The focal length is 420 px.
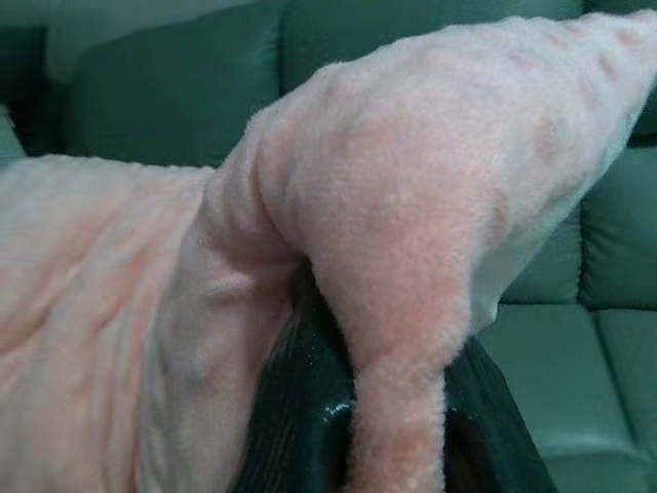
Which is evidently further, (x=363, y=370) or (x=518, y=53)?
(x=518, y=53)

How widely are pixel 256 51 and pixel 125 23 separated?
0.32m

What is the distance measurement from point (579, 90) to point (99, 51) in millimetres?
1081

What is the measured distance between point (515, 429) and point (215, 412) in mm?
72

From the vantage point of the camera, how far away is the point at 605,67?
0.398 ft

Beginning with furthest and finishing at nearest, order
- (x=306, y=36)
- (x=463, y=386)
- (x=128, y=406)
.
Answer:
1. (x=306, y=36)
2. (x=128, y=406)
3. (x=463, y=386)

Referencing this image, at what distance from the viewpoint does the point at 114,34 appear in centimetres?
92.2

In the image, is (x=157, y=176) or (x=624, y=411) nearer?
(x=157, y=176)

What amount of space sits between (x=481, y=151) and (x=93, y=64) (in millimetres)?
1101

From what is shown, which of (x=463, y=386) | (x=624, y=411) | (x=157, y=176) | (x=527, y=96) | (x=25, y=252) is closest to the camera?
(x=463, y=386)

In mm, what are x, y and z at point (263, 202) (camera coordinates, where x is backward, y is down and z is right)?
(-93, -9, -14)

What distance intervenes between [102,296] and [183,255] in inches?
1.84

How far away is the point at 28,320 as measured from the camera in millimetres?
153

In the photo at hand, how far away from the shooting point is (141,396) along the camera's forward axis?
0.13 metres

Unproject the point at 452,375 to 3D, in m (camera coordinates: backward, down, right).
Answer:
(-0.061, 0.019, 0.018)

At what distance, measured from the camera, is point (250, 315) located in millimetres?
104

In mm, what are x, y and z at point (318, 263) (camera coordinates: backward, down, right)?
(-69, 3, -1)

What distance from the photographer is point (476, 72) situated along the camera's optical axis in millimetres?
81

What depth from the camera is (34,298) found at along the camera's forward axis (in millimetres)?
155

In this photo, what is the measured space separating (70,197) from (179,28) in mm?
825

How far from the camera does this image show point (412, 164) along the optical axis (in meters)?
0.06

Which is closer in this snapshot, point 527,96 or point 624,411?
point 527,96

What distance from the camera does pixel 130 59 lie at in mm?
893
